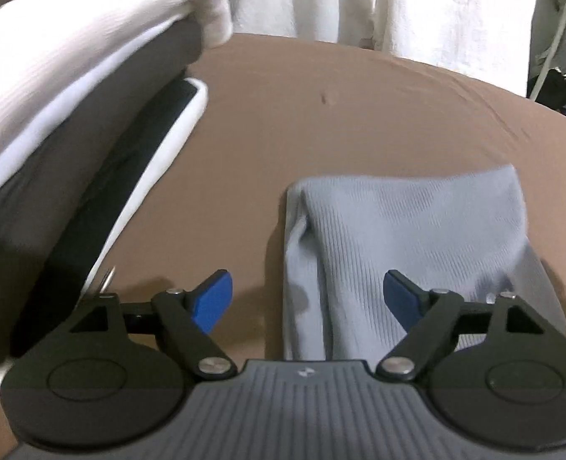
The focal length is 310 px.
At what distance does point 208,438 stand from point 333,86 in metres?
0.410

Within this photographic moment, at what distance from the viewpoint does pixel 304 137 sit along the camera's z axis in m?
0.303

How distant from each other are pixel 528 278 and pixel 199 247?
0.869 ft

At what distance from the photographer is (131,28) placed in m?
0.165

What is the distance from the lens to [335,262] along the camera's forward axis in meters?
0.205

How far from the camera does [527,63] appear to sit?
569 mm

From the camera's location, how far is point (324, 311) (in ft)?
0.629

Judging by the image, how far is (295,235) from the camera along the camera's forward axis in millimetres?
222

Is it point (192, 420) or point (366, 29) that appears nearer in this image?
point (192, 420)

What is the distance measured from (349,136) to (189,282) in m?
0.212

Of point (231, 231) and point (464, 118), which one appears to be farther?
point (464, 118)

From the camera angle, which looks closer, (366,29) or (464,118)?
(464,118)

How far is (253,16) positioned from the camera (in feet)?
2.198

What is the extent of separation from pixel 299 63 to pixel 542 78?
35.72 inches

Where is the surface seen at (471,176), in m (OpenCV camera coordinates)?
(0.188, -0.053, 0.272)

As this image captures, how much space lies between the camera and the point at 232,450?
41 millimetres

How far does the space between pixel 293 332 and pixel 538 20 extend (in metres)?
1.102

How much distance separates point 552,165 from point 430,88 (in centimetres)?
22.1

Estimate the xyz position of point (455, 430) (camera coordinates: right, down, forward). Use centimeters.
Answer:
(2.9, 3.5, 4.0)

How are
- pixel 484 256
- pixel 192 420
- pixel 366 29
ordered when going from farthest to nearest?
pixel 366 29, pixel 484 256, pixel 192 420

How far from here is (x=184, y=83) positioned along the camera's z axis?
28.5 cm

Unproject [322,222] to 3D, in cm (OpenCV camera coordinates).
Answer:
(2.9, -0.5, 22.5)

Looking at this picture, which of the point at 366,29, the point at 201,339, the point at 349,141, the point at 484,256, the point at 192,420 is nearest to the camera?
the point at 192,420
